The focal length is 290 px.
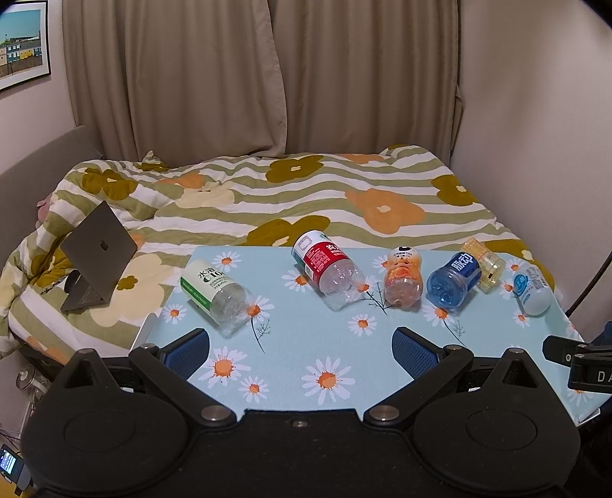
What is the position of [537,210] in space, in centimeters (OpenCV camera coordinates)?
(88.7, -20.7, 77.5)

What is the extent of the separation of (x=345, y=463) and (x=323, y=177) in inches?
43.06

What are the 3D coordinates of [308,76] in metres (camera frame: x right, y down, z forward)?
(0.043, -0.963, 1.219)

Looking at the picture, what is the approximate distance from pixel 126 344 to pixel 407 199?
3.411 ft

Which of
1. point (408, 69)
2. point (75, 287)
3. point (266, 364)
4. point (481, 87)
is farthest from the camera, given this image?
point (408, 69)

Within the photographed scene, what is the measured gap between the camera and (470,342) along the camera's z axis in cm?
34.8

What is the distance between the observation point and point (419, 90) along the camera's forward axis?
124.3 centimetres

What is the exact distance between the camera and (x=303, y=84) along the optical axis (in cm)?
124.5

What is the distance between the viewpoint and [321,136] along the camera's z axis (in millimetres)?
1443

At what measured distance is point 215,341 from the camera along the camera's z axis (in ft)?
1.22

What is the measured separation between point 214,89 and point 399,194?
1.03 meters

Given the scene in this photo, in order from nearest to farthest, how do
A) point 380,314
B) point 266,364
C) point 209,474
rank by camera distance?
point 209,474 → point 266,364 → point 380,314

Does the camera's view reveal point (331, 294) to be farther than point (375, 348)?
Yes

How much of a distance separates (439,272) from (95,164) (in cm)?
135.3

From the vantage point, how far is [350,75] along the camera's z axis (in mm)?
1202

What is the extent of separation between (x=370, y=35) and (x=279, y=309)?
55.59 inches

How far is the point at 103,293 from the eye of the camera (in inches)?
25.12

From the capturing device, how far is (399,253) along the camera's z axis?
1.375ft

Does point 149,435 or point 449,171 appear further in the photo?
point 449,171

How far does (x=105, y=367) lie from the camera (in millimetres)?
73

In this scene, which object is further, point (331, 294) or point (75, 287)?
point (75, 287)

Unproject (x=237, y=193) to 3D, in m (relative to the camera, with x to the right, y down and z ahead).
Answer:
(-0.244, -0.283, 1.077)

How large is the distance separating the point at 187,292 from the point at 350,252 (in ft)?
0.94
